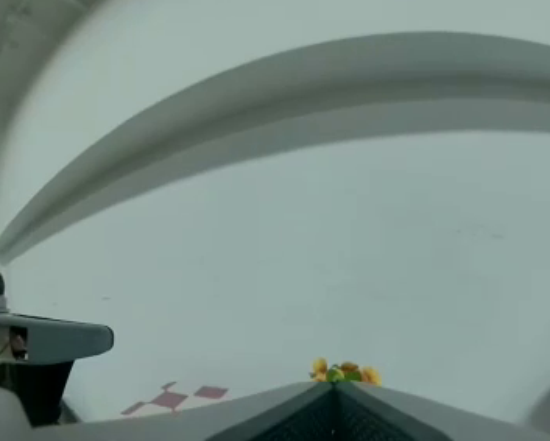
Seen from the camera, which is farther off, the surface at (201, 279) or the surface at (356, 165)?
the surface at (201, 279)
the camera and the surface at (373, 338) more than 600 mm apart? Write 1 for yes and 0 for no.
0
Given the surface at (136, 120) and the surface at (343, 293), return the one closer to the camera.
the surface at (343, 293)
